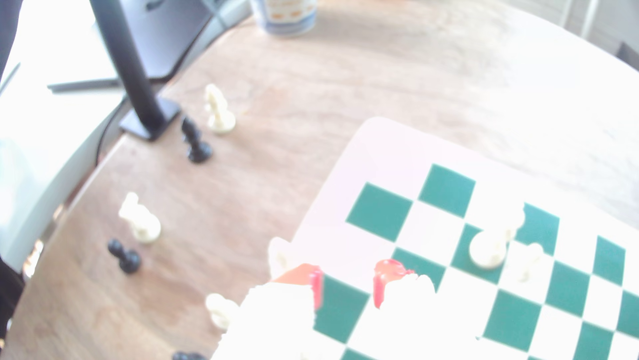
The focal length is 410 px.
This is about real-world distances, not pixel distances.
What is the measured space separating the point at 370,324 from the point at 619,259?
202mm

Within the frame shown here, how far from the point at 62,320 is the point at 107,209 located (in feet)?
0.34

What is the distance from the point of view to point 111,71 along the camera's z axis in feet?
1.23

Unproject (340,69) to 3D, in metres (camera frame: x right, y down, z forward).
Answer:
(0.004, -0.104, 0.347)

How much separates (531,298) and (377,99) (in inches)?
7.71

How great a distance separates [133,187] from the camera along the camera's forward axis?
0.29 meters

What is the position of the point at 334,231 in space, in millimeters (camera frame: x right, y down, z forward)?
(-1, 27, 265)

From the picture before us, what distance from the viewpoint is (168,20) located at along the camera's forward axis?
415 mm

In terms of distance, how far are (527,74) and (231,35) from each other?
300 mm

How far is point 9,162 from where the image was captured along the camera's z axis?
0.32 m

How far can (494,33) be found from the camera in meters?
0.38

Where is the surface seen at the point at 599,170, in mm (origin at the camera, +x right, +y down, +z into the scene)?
(228, -16, 284)

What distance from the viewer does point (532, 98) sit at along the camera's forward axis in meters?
0.33

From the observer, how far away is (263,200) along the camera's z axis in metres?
0.28

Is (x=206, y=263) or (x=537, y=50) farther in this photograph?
(x=537, y=50)

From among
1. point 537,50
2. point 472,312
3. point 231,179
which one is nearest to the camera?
point 472,312

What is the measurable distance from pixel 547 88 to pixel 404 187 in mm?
191

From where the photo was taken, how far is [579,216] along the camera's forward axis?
261 mm

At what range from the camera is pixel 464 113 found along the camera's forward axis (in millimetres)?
317

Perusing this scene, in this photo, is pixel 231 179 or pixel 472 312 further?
pixel 231 179

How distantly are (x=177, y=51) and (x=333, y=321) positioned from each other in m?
0.31

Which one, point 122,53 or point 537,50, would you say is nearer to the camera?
point 122,53

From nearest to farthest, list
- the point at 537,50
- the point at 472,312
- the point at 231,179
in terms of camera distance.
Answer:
the point at 472,312, the point at 231,179, the point at 537,50
